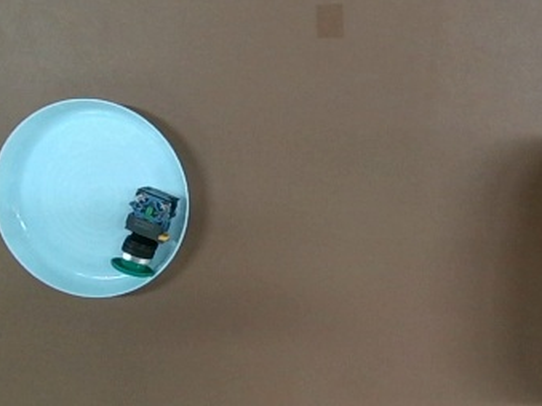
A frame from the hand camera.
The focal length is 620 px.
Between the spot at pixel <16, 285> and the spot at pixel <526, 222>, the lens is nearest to the spot at pixel <526, 222>.
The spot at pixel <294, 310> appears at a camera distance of 598mm.
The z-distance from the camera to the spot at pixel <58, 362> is 646mm.
